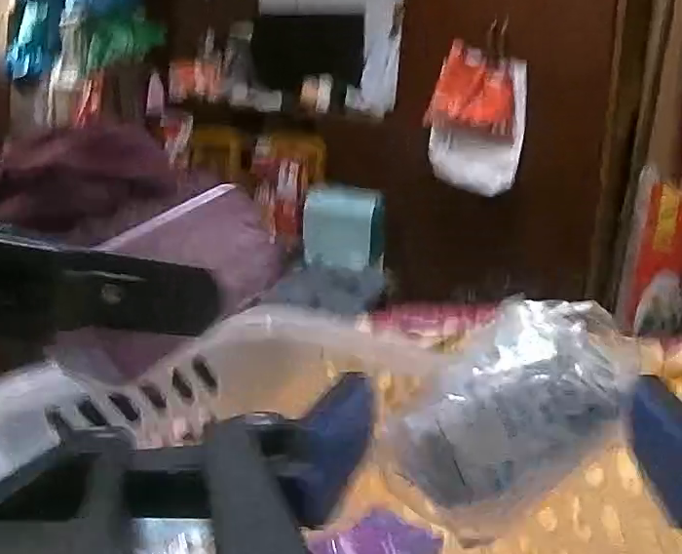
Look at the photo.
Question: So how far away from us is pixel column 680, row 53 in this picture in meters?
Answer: 2.32 meters

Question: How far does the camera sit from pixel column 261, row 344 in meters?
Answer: 0.36 meters

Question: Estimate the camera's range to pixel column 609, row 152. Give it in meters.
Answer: 2.26 meters

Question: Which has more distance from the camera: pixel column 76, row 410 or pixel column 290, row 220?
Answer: pixel column 290, row 220

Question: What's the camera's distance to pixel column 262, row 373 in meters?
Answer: 0.36 meters

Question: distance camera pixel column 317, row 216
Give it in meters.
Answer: 2.69 meters

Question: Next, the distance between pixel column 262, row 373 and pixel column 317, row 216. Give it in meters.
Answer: 2.35 meters

